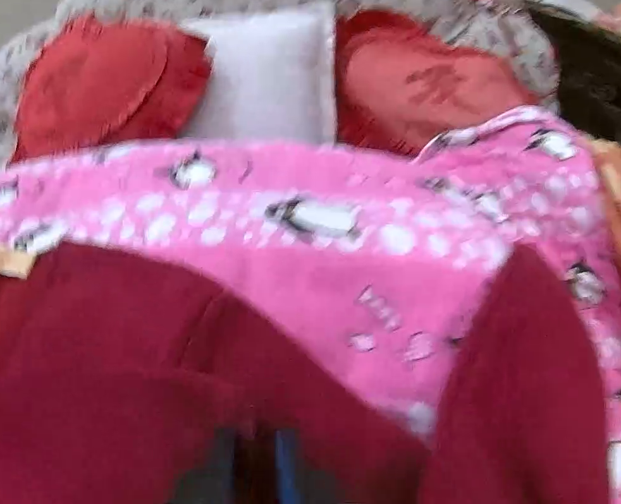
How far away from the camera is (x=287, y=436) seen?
10.4cm

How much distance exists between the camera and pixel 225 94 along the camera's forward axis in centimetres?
56.9

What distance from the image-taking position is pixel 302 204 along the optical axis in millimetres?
233

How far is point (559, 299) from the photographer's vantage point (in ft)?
0.593

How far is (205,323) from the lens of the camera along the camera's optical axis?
0.495 ft

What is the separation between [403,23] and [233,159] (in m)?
0.622

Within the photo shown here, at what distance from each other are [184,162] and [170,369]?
204 millimetres

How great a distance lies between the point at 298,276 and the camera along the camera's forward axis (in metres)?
0.191

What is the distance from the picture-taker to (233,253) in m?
0.197

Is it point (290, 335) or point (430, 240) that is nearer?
point (290, 335)

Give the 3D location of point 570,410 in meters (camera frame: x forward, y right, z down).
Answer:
(0.126, 0.111, 0.056)

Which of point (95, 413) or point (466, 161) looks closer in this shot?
point (95, 413)

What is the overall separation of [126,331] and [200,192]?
12.4 centimetres

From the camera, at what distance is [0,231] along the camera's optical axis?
24.2 cm

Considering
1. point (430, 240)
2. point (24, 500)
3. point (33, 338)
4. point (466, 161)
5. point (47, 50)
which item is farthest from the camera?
point (47, 50)

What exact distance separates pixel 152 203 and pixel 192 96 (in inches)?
14.03

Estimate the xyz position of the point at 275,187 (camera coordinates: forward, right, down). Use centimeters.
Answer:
(25.9, -2.2, -4.4)

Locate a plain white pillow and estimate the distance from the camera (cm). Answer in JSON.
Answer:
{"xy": [269, 76], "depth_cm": 59.5}
